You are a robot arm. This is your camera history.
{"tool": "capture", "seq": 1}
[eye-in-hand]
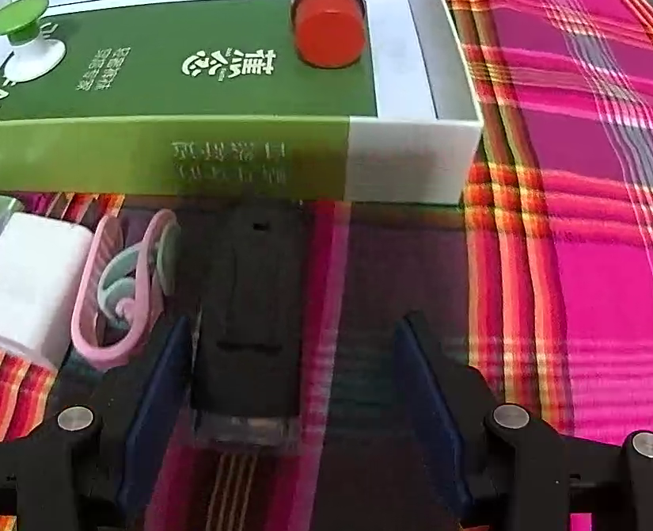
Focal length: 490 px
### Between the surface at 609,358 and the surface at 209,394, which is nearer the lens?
surface at 209,394

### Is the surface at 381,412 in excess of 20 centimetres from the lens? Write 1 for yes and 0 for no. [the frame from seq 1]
0

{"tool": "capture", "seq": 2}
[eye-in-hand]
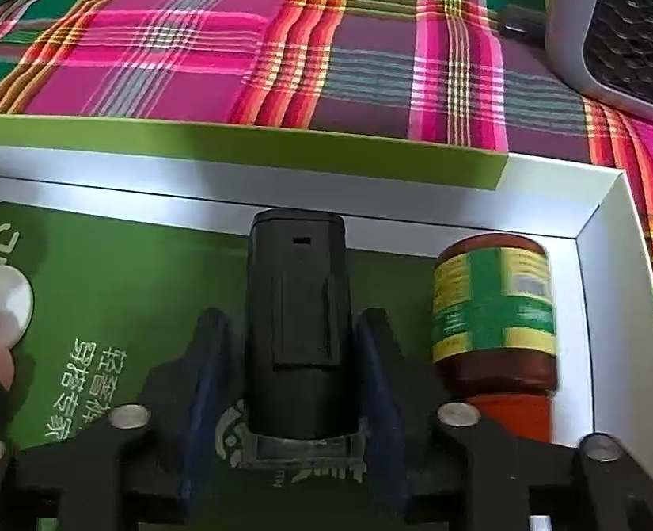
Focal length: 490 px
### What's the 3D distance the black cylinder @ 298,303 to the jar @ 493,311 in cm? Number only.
4.5

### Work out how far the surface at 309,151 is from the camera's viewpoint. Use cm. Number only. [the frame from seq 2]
12.8

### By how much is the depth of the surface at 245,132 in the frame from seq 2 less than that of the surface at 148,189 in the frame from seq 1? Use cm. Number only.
2.2

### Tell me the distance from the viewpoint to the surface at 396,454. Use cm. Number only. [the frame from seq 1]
11.4

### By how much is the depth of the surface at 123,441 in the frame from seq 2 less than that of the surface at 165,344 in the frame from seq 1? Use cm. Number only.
2.7

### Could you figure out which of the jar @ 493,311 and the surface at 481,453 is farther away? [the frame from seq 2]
jar @ 493,311

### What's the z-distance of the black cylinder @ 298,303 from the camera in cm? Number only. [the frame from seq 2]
11.4

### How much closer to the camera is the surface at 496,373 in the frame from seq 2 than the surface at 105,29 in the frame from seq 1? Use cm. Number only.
10.7

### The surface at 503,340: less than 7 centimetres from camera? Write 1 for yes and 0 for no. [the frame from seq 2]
0

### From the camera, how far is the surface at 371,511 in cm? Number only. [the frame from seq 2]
11.0

